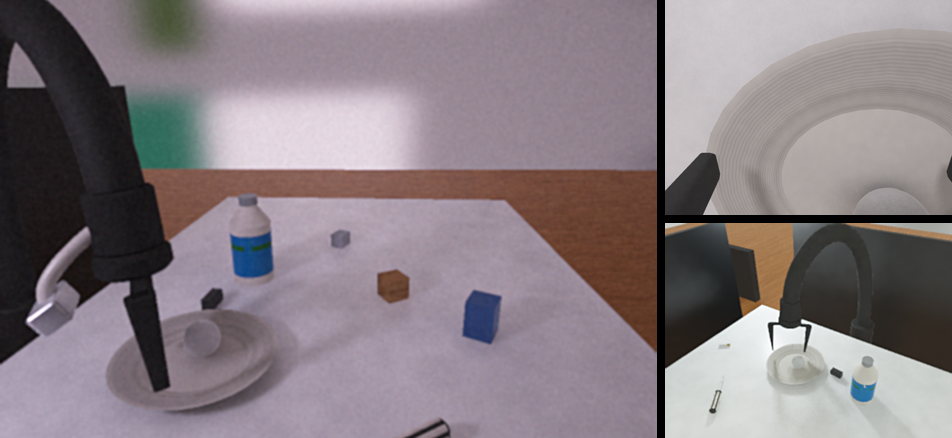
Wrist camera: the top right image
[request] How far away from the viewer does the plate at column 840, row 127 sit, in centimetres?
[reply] 12 centimetres
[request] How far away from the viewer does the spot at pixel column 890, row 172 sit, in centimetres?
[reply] 14 centimetres
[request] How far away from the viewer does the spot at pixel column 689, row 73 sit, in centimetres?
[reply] 12 centimetres
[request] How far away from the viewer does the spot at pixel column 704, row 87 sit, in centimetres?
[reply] 12 centimetres
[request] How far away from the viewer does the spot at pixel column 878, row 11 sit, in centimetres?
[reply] 10 centimetres
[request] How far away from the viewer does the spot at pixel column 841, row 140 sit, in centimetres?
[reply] 13 centimetres
